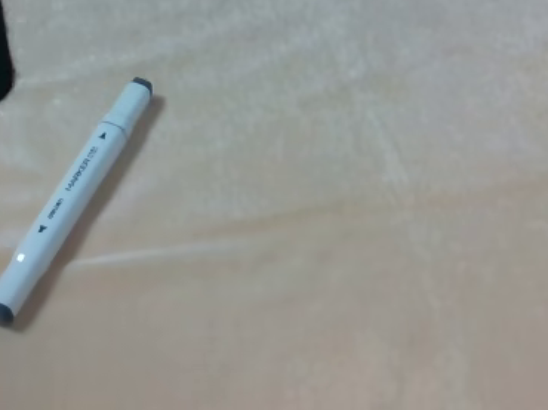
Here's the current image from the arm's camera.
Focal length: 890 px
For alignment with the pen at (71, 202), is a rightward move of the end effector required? No
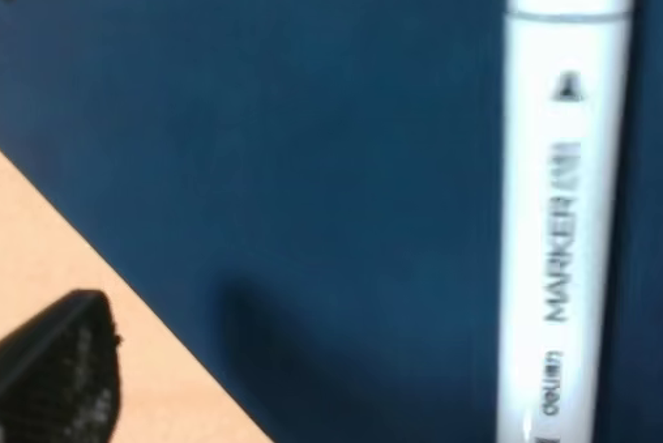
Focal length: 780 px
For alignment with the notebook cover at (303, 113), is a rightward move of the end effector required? No
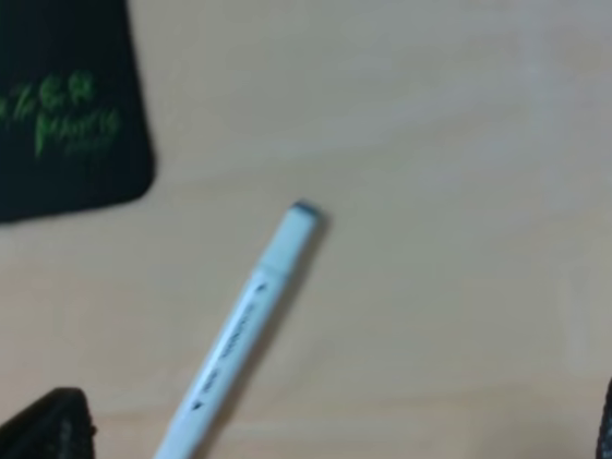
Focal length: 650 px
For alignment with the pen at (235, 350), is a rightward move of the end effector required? No
